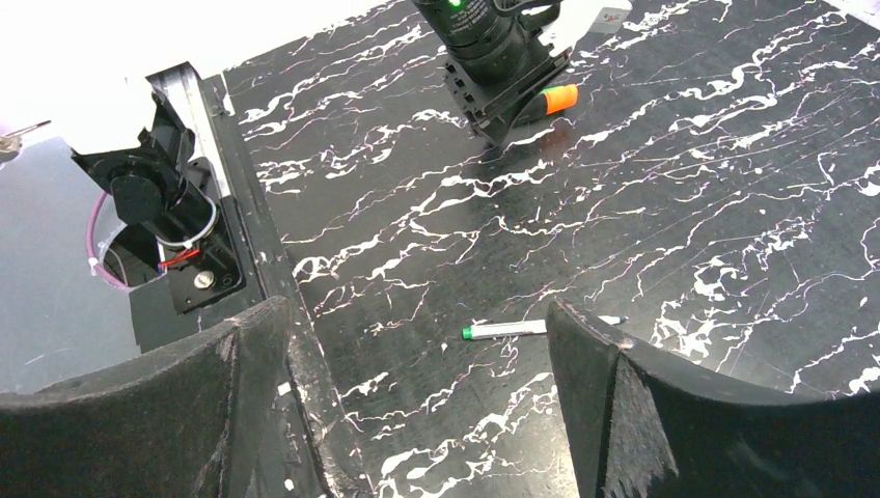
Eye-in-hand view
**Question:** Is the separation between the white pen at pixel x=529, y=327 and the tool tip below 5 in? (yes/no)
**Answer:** no

